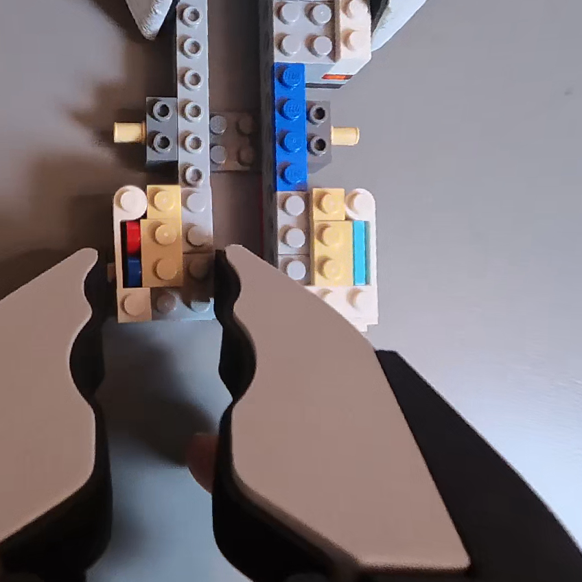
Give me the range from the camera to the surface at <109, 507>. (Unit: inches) About 2.9 inches
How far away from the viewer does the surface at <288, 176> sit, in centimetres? About 14.0 centimetres
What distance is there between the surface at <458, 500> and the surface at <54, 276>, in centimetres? About 8.0 centimetres
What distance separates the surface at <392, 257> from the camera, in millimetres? About 168 millimetres
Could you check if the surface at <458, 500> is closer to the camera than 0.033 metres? No
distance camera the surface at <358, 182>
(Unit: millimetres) About 165 millimetres
